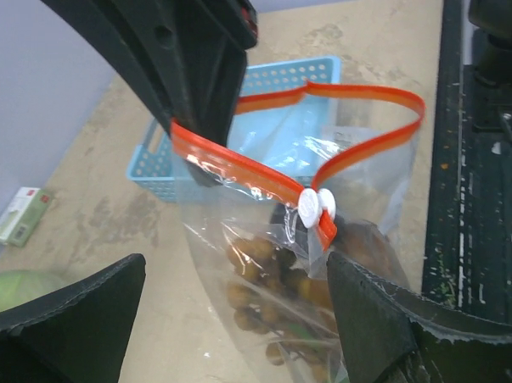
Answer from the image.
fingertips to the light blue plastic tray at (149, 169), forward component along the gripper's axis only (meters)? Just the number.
0.309
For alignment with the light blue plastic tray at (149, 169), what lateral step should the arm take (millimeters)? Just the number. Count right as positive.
-151
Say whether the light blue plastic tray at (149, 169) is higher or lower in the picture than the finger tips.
higher
